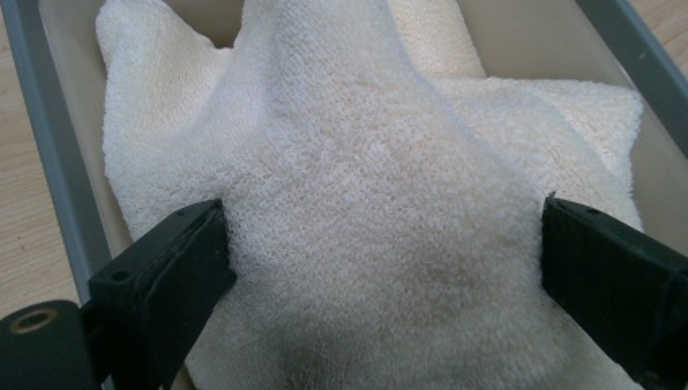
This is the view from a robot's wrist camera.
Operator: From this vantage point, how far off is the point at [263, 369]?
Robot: 8.6 cm
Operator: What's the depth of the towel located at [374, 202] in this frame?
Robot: 7.8 cm
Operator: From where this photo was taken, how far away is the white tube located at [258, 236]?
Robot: I can't see the white tube here.
